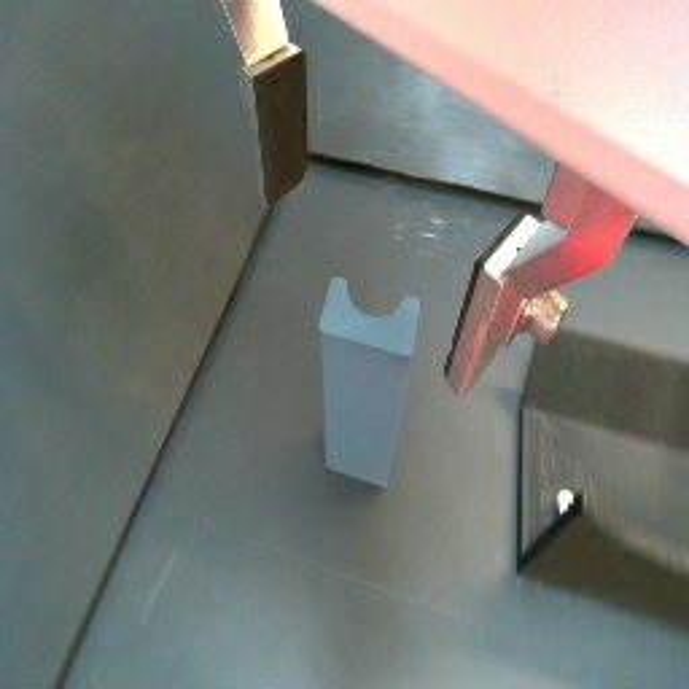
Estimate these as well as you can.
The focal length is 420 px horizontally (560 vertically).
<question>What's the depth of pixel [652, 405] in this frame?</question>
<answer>about 9.6 inches</answer>
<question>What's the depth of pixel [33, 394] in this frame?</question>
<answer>about 8.1 inches</answer>
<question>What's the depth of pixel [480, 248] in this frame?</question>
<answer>about 13.1 inches</answer>
